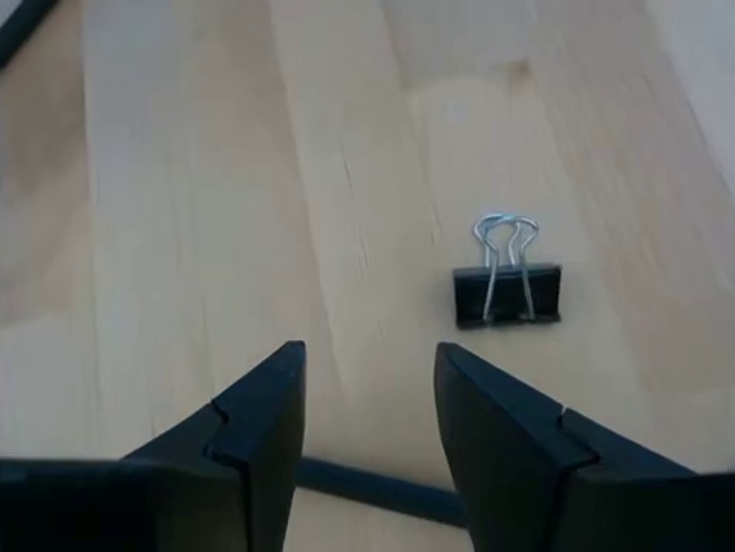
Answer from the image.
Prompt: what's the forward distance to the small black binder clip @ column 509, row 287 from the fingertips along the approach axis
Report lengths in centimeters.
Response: approximately 5.7 cm

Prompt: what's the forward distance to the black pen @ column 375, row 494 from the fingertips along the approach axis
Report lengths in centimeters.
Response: approximately 3.0 cm

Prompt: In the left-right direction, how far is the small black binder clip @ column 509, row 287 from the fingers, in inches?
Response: 2.0 in to the right

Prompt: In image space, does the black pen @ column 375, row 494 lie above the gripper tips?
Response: no

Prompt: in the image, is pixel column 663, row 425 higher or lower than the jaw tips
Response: lower

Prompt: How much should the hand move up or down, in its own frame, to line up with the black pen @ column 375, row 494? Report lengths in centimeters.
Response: 6.4 cm down

